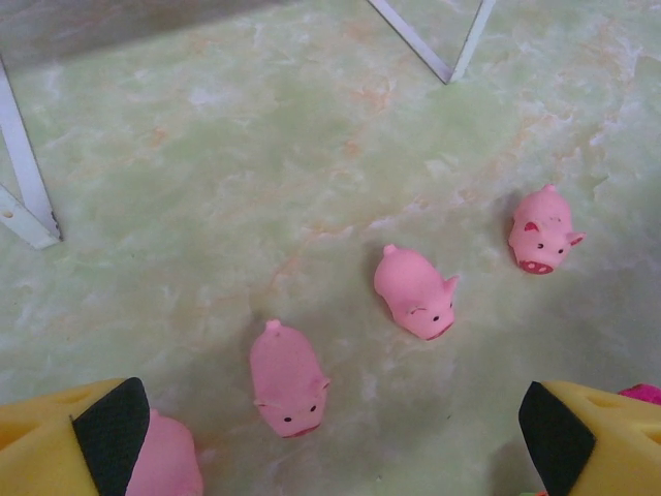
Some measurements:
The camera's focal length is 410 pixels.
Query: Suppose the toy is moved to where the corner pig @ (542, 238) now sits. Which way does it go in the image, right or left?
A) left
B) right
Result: B
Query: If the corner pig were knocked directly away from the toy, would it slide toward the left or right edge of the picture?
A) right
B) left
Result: A
